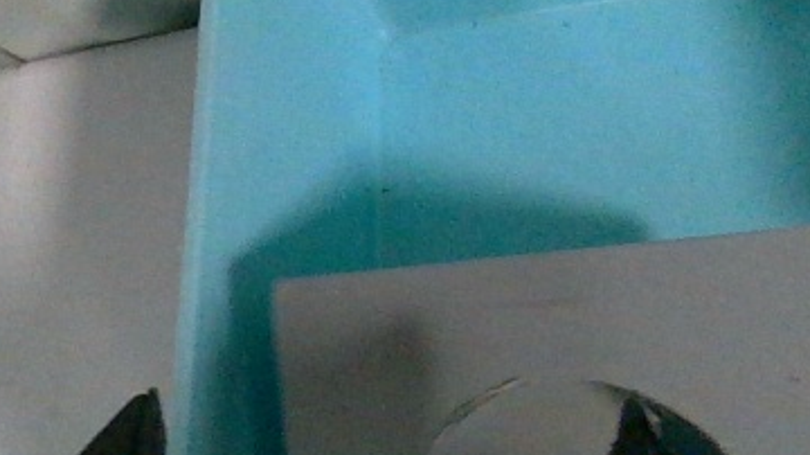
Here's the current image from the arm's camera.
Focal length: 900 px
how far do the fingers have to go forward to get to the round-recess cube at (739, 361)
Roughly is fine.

3 centimeters more.

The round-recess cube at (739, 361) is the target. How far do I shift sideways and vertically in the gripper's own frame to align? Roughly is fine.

Shift 6 centimeters right and 2 centimeters down.

